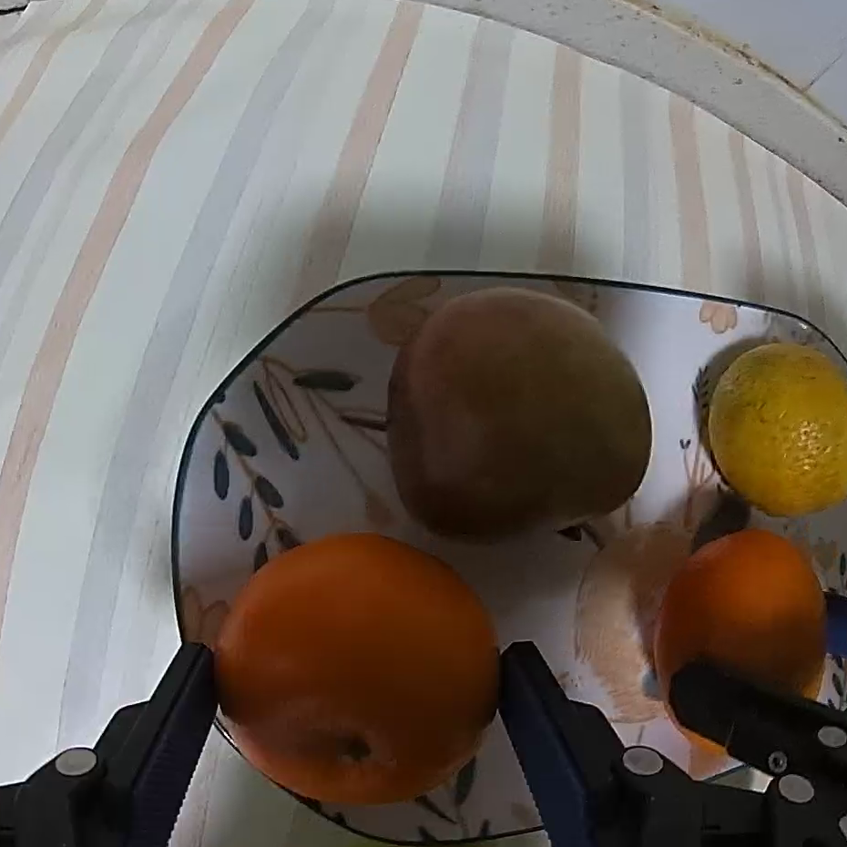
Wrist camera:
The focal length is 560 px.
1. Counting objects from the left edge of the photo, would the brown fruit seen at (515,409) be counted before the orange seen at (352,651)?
no
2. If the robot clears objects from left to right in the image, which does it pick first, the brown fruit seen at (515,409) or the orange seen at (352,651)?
the orange
